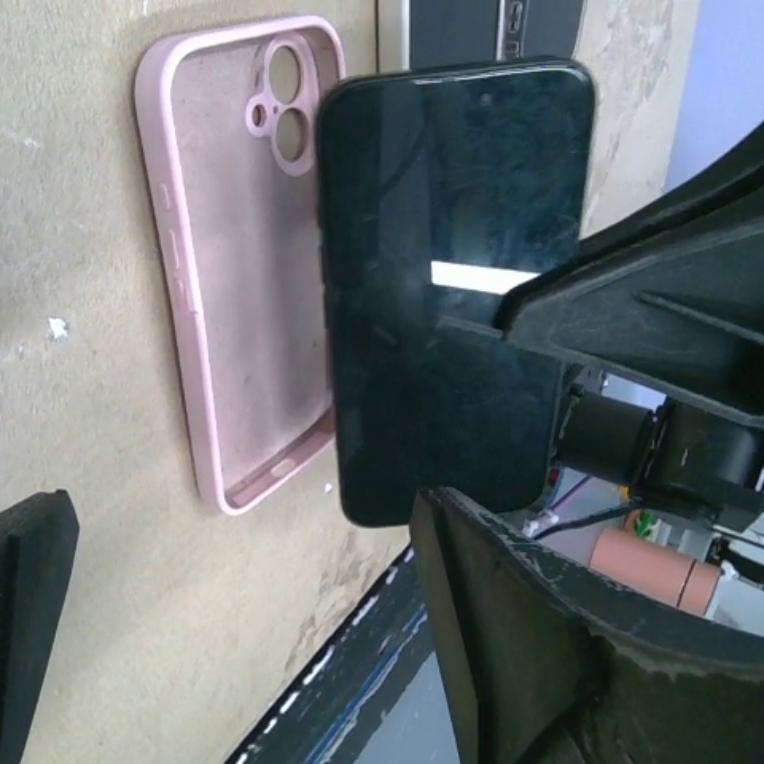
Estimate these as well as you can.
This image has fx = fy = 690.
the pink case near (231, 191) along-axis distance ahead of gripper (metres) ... 0.098
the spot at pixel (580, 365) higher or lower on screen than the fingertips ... higher
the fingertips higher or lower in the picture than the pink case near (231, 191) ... lower
